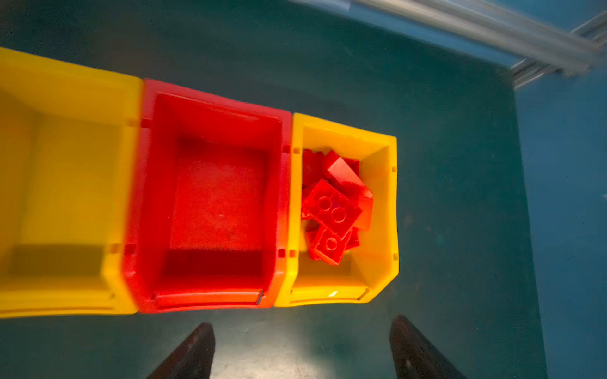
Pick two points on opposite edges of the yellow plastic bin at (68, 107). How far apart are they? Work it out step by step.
Actual span ≈ 17.6 cm
Edge pixels: (71, 64), (71, 313)
Span in pixels = 313 − 64 = 249 px
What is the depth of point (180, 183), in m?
0.23
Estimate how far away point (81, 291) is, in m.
0.17
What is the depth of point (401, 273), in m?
0.31
